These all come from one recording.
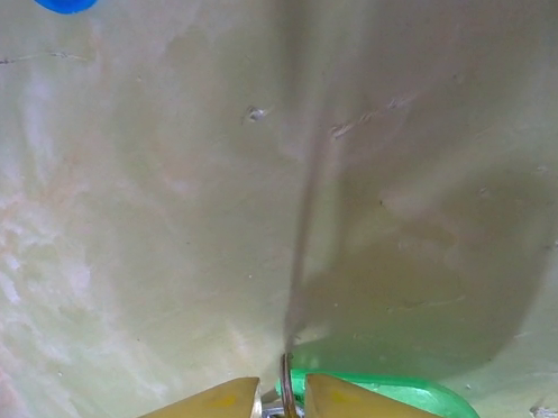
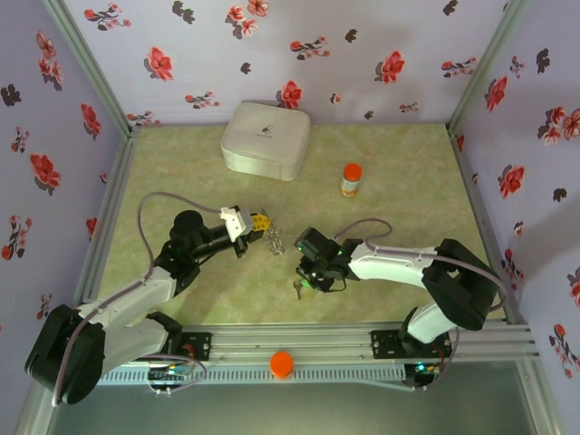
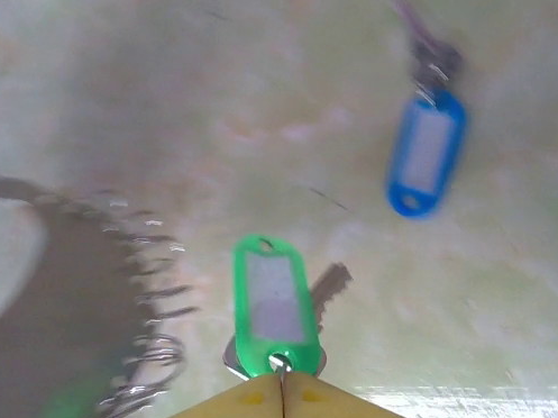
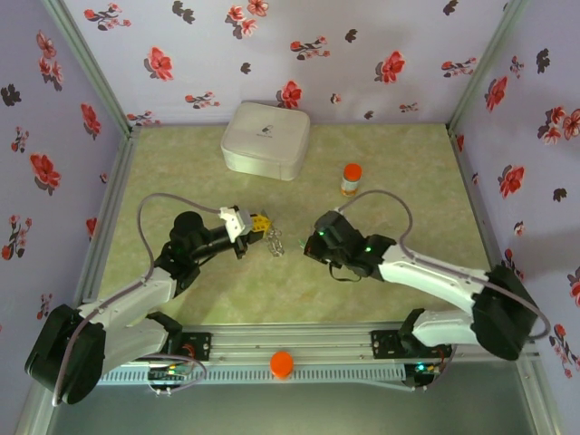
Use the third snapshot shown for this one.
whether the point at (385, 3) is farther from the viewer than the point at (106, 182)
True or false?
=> false
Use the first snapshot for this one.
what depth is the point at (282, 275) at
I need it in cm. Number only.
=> 9.5
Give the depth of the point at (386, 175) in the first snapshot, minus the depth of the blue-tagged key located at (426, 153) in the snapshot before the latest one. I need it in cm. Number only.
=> -9.4
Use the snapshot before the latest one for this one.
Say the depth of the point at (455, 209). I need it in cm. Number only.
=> 16.6
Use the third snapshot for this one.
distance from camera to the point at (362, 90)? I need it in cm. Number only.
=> 18.7
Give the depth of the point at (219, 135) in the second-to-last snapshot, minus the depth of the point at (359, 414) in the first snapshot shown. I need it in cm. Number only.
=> 16.4
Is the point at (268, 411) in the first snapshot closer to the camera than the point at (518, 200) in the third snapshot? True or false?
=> true
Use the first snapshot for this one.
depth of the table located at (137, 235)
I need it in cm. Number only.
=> 10.7
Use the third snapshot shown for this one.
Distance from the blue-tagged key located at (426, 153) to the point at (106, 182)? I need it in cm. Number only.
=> 21.6
